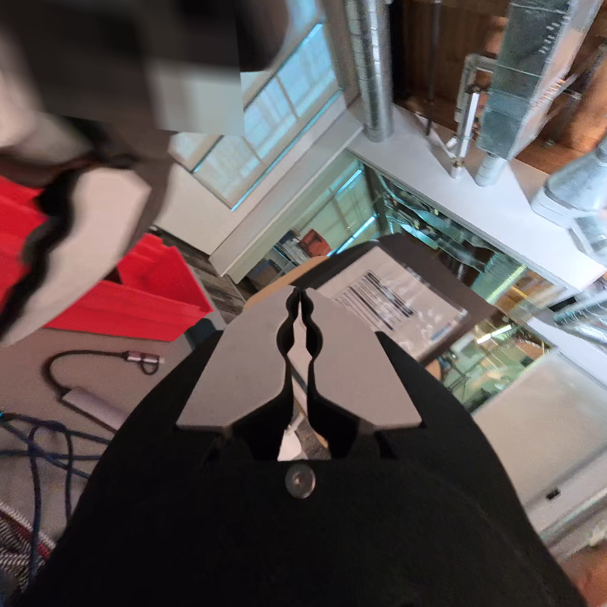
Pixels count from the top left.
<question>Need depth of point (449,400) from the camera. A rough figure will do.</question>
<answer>~0.07 m</answer>
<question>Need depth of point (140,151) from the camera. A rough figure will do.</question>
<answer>~0.13 m</answer>
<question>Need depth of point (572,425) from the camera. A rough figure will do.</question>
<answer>~2.91 m</answer>
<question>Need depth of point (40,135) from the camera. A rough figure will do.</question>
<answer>~0.10 m</answer>
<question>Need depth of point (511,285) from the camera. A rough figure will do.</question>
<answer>~3.71 m</answer>
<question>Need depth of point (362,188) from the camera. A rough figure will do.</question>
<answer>~4.87 m</answer>
